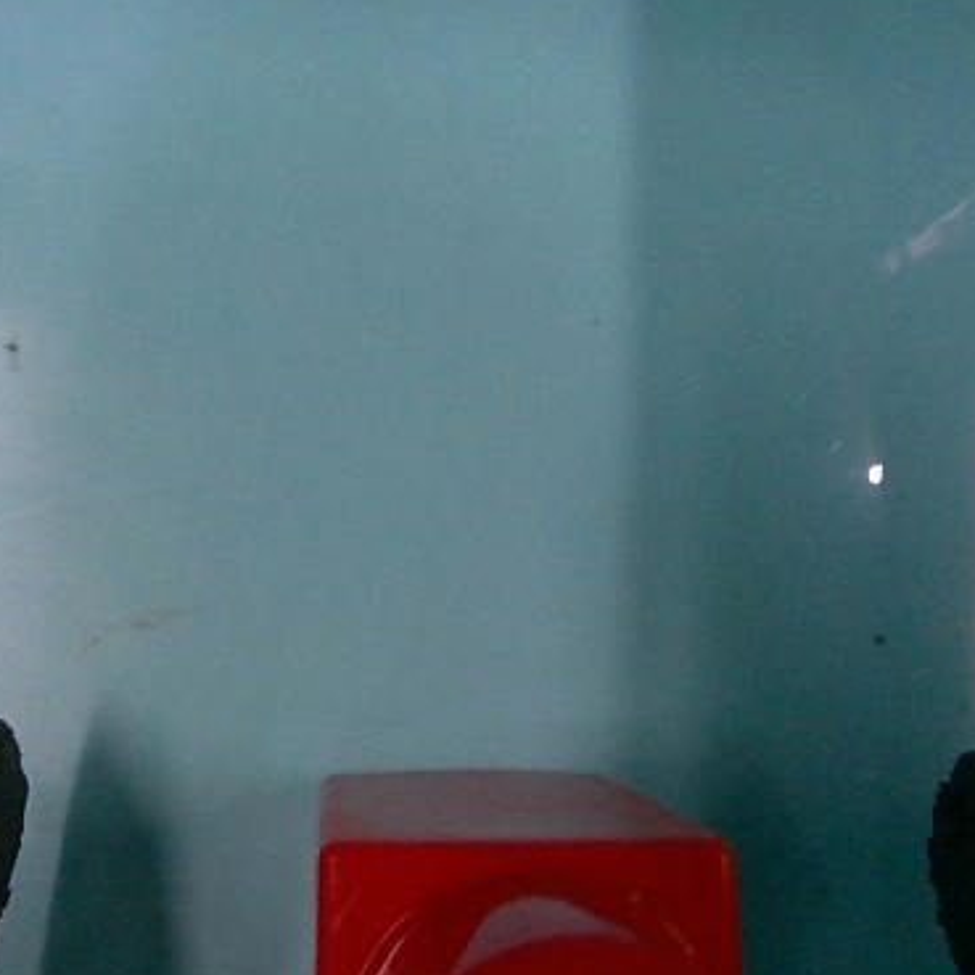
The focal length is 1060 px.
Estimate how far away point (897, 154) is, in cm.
12.7
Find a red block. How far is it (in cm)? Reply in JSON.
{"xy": [505, 910], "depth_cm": 7.6}
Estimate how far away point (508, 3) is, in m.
0.127
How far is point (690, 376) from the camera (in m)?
0.121
